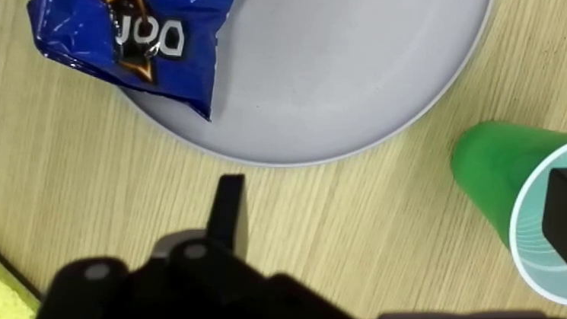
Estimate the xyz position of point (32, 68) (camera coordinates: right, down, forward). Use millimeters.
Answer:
(-156, -56, 344)

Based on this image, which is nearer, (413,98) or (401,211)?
(413,98)

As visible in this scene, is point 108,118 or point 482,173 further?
point 108,118

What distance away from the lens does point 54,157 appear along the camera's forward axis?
1.182 ft

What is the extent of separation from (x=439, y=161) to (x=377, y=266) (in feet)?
0.291

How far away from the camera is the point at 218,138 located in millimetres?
360

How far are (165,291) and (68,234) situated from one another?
292mm

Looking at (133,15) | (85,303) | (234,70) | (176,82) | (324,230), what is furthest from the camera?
(324,230)

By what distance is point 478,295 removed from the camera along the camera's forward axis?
42.1cm

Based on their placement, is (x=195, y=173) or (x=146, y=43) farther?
(x=195, y=173)

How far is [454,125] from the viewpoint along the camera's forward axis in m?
0.383

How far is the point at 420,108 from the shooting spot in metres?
0.361

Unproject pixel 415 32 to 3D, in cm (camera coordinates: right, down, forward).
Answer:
(8.7, -8.3, 35.9)

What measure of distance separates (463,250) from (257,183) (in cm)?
16.1

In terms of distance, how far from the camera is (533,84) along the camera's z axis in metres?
0.381

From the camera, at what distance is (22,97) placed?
348mm

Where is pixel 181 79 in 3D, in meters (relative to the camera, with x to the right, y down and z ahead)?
(-0.058, -0.046, 0.317)

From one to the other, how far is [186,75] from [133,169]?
8.5cm

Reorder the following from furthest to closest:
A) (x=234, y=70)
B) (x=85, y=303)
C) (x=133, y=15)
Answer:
(x=234, y=70) > (x=133, y=15) > (x=85, y=303)

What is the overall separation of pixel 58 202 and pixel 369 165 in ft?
0.686

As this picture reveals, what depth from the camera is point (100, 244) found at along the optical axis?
380 mm

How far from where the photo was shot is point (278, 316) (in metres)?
0.089

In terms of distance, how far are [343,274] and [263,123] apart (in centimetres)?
12.7
